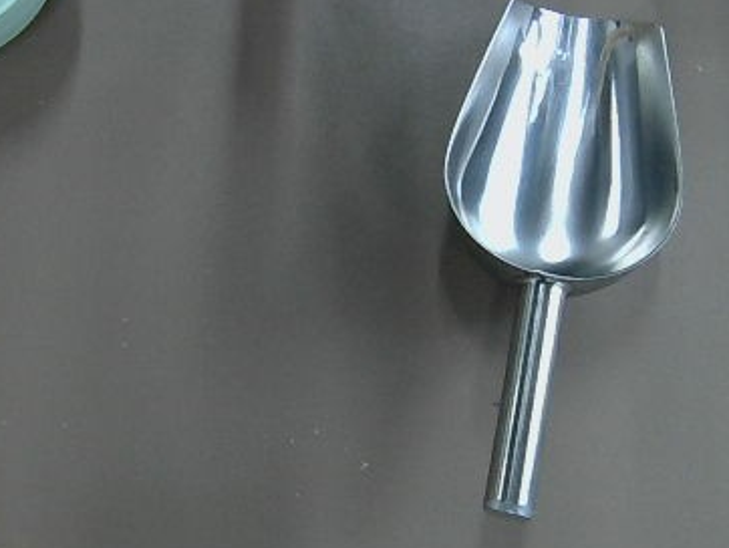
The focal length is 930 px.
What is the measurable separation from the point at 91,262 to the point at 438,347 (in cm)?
16.3

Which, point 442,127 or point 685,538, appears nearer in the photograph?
point 685,538

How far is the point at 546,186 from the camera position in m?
0.41

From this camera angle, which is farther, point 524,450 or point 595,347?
point 595,347

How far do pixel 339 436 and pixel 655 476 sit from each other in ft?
0.44

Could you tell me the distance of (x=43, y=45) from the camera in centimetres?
44.9

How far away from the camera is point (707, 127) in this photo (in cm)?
44.0

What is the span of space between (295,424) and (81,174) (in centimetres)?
15.5

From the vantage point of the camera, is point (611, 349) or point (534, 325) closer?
point (534, 325)

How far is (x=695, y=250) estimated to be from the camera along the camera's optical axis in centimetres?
42.6

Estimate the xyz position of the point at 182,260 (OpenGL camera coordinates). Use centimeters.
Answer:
(-8.4, 0.6, -42.3)

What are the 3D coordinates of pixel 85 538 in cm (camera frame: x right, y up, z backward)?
(-12.1, -11.5, -39.3)

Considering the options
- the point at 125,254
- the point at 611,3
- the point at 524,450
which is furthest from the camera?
the point at 611,3

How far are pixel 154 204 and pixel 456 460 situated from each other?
0.590ft

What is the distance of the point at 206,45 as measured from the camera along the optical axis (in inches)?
17.68

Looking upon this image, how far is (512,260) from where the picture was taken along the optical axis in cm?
37.6

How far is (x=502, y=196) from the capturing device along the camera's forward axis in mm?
403

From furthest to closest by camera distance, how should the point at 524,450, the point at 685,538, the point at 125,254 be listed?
the point at 125,254 > the point at 685,538 > the point at 524,450

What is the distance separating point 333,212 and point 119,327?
0.11 meters

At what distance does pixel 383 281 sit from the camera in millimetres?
421

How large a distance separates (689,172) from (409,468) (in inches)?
7.26

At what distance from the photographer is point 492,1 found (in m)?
0.46

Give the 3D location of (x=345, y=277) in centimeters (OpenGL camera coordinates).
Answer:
(-0.9, -0.1, -42.2)
